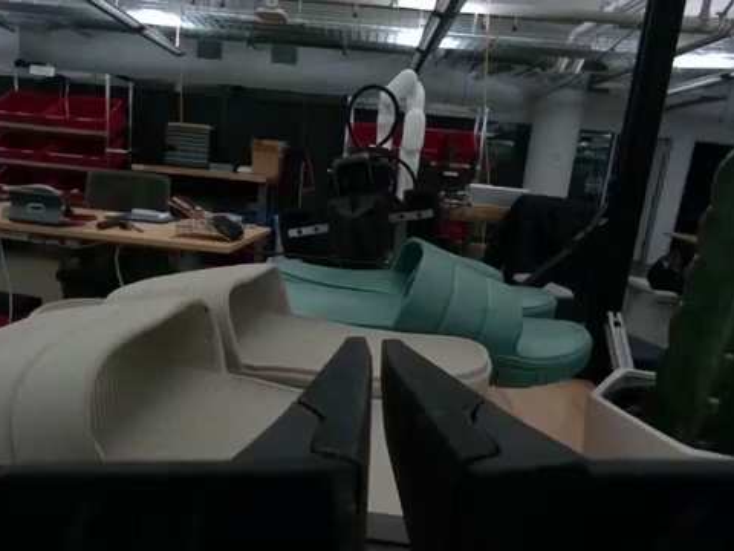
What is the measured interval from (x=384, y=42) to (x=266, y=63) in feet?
3.882

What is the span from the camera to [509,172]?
16.115 feet

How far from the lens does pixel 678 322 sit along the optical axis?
35.4 cm

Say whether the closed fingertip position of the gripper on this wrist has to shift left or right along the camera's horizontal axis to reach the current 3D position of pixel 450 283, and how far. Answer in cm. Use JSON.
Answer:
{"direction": "right", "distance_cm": 5.6}

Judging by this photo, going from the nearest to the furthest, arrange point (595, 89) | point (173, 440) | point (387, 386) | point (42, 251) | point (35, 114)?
point (387, 386) < point (173, 440) < point (42, 251) < point (35, 114) < point (595, 89)

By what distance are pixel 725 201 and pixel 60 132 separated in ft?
16.633

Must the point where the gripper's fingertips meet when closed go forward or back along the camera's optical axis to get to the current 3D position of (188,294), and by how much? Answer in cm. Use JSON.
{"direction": "forward", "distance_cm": 11.6}

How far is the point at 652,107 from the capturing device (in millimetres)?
708

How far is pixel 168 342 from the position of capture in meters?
0.213

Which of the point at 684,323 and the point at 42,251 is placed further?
the point at 42,251

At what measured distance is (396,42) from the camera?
4.848 metres

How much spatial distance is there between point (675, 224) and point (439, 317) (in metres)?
5.597

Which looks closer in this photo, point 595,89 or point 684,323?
point 684,323

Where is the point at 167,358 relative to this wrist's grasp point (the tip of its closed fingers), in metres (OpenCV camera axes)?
(-0.090, 0.017, 0.101)

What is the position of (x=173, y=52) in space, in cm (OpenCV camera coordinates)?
(-191.0, -219.6, 474.0)

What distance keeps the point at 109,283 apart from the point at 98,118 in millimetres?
2622

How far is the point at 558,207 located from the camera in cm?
248.3

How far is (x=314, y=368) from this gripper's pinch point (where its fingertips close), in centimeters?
15.0

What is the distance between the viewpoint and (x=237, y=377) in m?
0.231

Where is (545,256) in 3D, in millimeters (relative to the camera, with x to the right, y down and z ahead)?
(856, -92, 2457)

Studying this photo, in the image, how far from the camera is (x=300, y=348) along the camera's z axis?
278 mm

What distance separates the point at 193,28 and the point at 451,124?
270.7 centimetres

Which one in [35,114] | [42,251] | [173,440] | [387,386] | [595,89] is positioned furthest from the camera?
[595,89]

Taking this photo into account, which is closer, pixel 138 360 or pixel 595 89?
pixel 138 360

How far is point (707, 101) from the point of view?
493.5 centimetres

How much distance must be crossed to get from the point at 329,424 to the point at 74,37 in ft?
19.176

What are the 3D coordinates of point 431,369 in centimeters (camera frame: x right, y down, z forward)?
(1.1, 1.7, 8.8)
